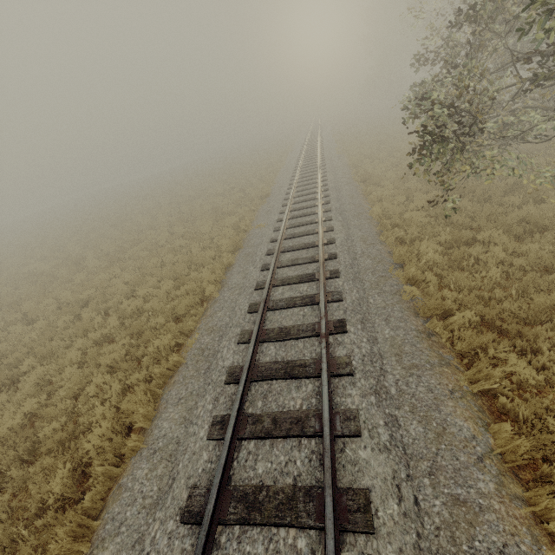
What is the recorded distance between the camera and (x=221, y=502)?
3.74 metres

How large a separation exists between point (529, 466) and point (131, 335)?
9352mm

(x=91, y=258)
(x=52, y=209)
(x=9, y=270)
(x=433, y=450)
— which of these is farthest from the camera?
(x=52, y=209)

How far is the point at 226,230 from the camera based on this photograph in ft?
45.9

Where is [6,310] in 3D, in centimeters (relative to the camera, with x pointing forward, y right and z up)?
(1278, -1248, -154)

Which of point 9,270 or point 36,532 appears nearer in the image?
point 36,532

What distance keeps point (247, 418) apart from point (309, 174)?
17.3m

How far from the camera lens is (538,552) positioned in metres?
2.92

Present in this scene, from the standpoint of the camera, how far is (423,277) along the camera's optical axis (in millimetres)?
6883

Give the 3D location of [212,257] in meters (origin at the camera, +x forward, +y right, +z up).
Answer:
(12.43, -2.89, 0.87)

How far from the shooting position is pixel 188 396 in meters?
5.70

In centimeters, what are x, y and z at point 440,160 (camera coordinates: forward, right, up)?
(727, 426, 305)

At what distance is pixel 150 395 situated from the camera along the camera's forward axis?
248 inches

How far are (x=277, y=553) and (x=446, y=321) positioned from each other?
4975 millimetres

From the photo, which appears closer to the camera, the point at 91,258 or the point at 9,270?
the point at 91,258

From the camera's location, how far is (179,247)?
14.6 m

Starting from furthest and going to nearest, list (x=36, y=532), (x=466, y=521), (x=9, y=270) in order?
1. (x=9, y=270)
2. (x=36, y=532)
3. (x=466, y=521)

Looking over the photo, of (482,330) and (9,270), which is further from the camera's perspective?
(9,270)

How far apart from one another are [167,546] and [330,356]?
11.9ft

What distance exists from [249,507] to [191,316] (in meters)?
6.03
